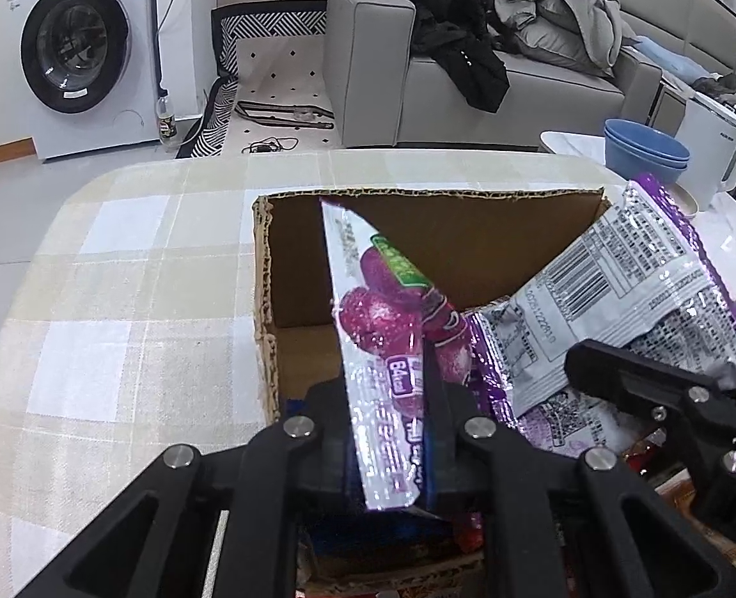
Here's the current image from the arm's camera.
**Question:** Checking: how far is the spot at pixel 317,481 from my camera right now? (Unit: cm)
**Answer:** 7.2 centimeters

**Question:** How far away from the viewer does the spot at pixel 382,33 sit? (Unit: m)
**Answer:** 1.426 meters

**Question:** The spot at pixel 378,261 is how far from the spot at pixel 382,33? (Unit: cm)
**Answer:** 172.0 centimeters

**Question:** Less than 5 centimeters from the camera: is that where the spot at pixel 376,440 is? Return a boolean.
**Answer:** false

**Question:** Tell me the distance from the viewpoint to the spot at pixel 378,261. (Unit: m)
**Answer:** 0.115 meters

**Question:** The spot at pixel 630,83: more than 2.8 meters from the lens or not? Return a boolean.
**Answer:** false

